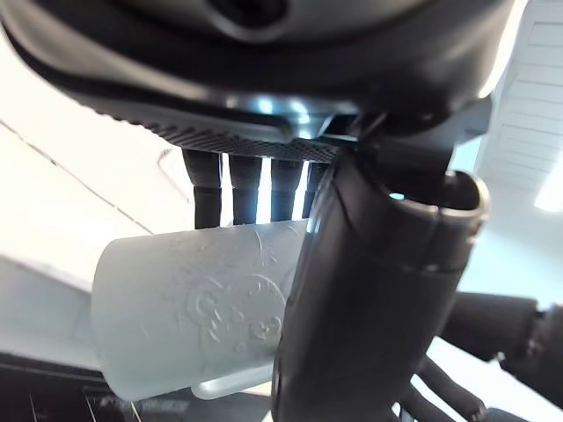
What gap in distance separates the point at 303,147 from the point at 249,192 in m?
0.061

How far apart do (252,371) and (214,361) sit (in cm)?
2.6

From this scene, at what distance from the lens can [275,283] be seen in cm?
10.7

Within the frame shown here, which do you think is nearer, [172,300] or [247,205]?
[172,300]

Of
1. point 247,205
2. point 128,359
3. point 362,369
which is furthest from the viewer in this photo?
point 247,205

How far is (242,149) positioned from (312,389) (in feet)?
0.233

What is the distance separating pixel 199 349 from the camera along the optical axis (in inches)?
4.06

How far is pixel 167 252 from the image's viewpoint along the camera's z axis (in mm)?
112

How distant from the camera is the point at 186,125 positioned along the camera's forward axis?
59 mm

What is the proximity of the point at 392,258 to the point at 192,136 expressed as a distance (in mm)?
57

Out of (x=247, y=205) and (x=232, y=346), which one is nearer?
(x=232, y=346)

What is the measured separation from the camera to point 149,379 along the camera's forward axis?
10.3 centimetres

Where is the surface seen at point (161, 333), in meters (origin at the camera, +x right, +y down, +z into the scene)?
(-0.050, 0.043, 0.101)

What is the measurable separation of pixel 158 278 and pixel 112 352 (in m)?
0.030

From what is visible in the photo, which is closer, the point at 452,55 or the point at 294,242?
the point at 452,55

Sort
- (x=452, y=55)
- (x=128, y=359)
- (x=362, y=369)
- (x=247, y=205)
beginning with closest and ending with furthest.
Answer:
(x=452, y=55)
(x=362, y=369)
(x=128, y=359)
(x=247, y=205)

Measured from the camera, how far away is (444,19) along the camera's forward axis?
1.49 inches

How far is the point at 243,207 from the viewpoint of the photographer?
0.143m

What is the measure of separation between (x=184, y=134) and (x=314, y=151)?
0.128 ft

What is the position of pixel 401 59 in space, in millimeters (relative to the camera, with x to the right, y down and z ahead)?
(17, -25, 41)

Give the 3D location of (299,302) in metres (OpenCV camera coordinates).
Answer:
(0.002, 0.020, 0.067)

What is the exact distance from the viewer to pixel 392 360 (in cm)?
6.1

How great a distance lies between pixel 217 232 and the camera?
118 mm
